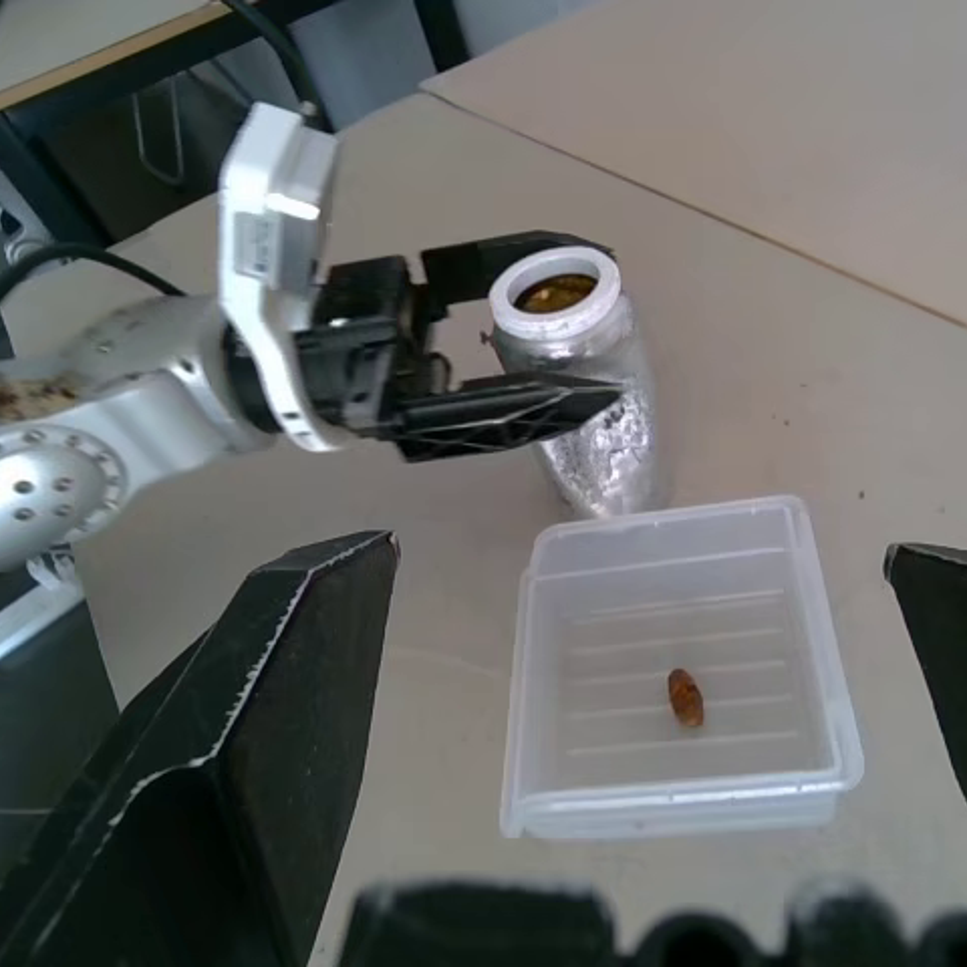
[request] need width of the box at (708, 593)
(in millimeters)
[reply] 109
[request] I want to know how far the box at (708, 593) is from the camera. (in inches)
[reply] 11.7
